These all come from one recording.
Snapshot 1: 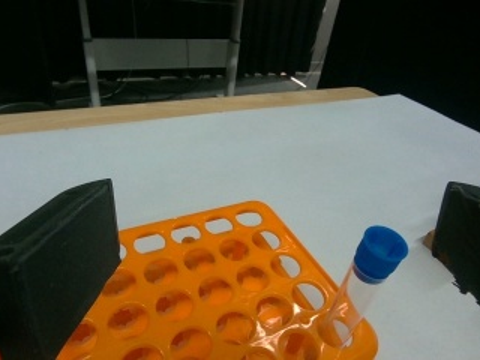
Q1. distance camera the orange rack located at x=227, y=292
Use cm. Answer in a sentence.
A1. The orange rack located at x=227, y=292 appears at a camera distance of 17.7 cm.

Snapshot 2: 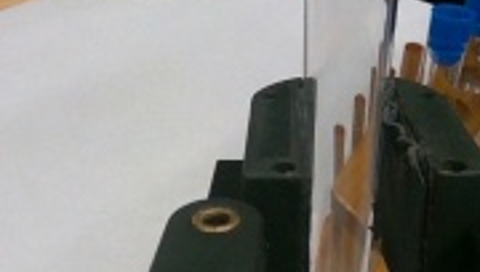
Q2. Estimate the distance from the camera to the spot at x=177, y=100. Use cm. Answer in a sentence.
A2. Looking through the camera, the spot at x=177, y=100 is about 37.2 cm away.

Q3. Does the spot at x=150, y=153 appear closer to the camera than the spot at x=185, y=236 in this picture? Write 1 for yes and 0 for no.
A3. 0

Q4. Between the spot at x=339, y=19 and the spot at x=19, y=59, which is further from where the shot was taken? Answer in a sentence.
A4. Between the spot at x=19, y=59 and the spot at x=339, y=19, the more distant from the lens is the spot at x=19, y=59.

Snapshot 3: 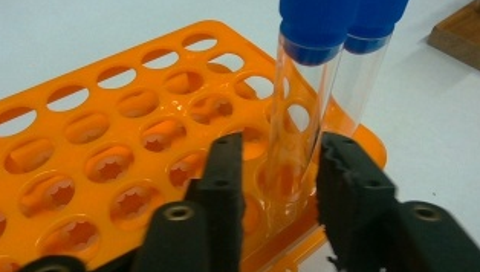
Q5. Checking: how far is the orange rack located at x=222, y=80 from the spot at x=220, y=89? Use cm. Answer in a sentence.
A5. The orange rack located at x=222, y=80 and the spot at x=220, y=89 sit about 0.7 cm from each other.

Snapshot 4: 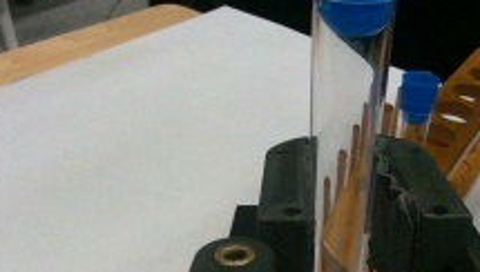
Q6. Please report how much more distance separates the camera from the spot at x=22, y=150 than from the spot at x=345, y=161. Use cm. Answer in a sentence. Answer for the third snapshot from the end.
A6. Relative to the spot at x=345, y=161, the spot at x=22, y=150 is further back by 24.7 cm.

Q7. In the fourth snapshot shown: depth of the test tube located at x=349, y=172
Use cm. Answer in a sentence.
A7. The camera's distance to the test tube located at x=349, y=172 comes out to 8.1 cm.

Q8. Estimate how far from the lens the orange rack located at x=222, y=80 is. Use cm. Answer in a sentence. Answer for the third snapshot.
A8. The orange rack located at x=222, y=80 has a depth from the camera of 15.4 cm.

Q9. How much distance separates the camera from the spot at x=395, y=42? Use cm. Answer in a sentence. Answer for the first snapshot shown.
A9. The range from the camera to the spot at x=395, y=42 is 122.2 cm.

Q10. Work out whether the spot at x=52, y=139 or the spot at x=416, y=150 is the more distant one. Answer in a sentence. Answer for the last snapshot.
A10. Between the spot at x=52, y=139 and the spot at x=416, y=150, the object deeper in the scene is the spot at x=52, y=139.

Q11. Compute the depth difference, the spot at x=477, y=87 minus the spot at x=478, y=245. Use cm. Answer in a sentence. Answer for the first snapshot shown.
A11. The spot at x=477, y=87 is farther from the camera than the spot at x=478, y=245 by 91.3 cm.

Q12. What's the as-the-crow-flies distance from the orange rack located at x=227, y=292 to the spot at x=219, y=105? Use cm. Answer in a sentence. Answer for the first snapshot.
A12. Between the orange rack located at x=227, y=292 and the spot at x=219, y=105, the distance is 40.7 cm.

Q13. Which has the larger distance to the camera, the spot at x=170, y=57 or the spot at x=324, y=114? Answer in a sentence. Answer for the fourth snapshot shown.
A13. Out of the spot at x=170, y=57 and the spot at x=324, y=114, the one further from the camera is the spot at x=170, y=57.

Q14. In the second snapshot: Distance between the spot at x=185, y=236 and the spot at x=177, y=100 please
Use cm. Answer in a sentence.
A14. The distance of the spot at x=185, y=236 from the spot at x=177, y=100 is about 30.5 cm.

